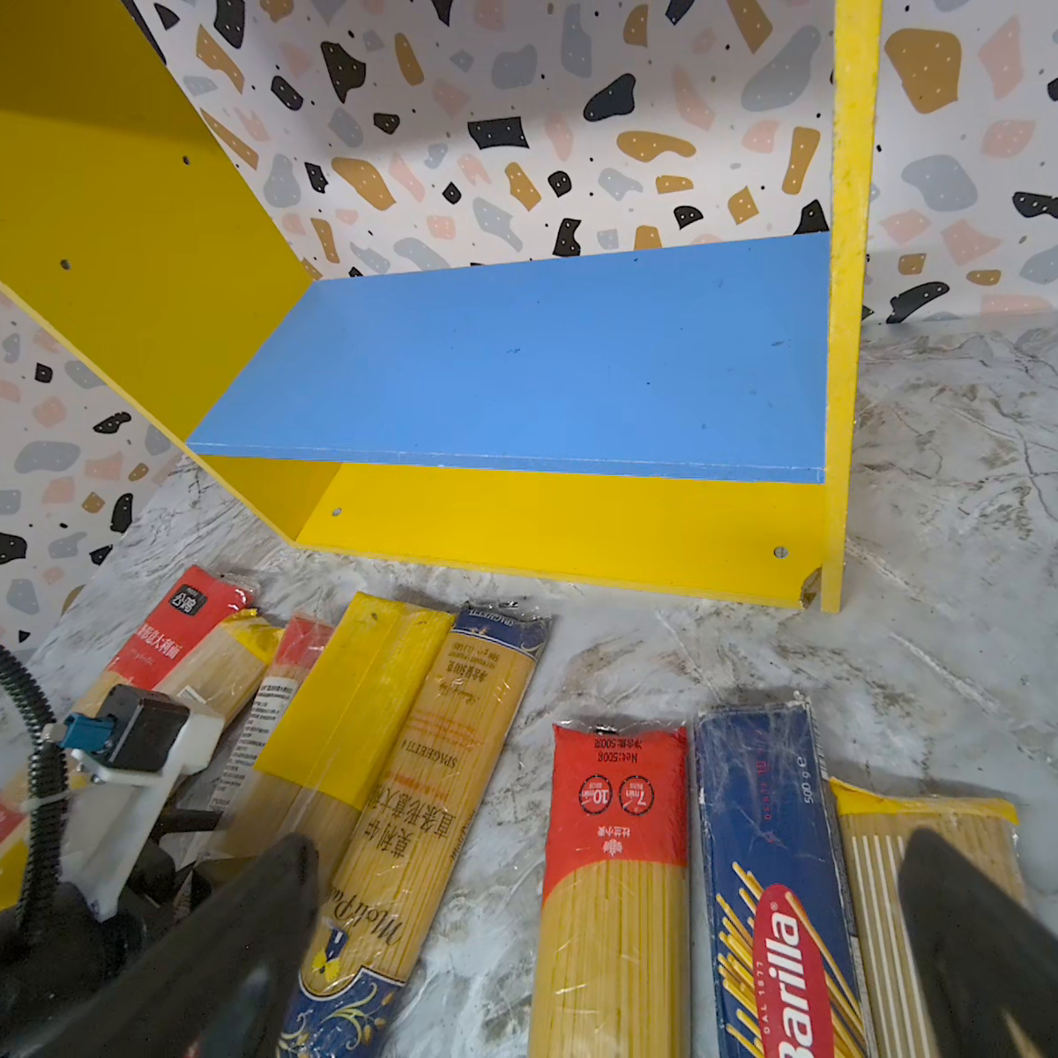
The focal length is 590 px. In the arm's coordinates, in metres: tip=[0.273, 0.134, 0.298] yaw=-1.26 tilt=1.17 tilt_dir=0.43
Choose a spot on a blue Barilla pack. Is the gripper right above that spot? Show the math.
Blue Barilla pack: pixel (784, 949)
Spot straight below the gripper: (747, 980)
Gap right in the image: about 0.019 m
Gap up in the image: about 0.011 m
Image right, in the arm's axes = (cos(yaw), sin(yaw)) = (cos(-1.26), sin(-1.26)) = (0.306, -0.952)
Image up, in the arm's axes = (-sin(yaw), cos(yaw)) = (0.952, 0.306)
Move = gap right * image right + gap up * image up = 0.019 * (0.306, -0.952) + 0.011 * (0.952, 0.306) = (0.016, -0.015) m
New position = tip + move = (0.273, 0.134) + (0.016, -0.015) = (0.289, 0.119) m
Length of the move = sqrt(0.016^2 + (-0.015)^2) = 0.022 m
Lined up (within 0.02 m)? 0.022 >= 0.02, so no
